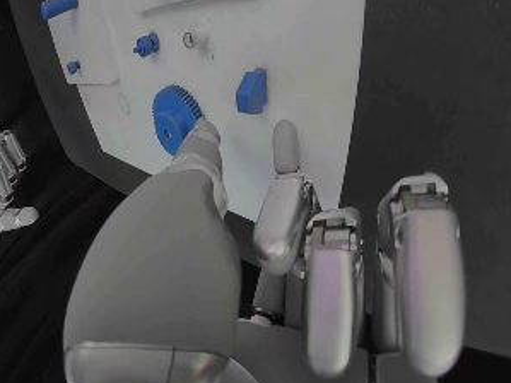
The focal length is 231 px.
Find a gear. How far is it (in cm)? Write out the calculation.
Position in the image: (180, 113)
Edges: (157, 136), (188, 93)
Size in the image = sqrt((188 - 157)^2 + (136 - 93)^2) = 53 px
Actual size: about 4.6 cm
Distance = focal length * actual size / size in the image = 231 * 4.6 / 53 = 20.0 cm
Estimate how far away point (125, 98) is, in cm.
24.0
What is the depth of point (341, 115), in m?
0.135
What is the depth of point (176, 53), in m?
0.172
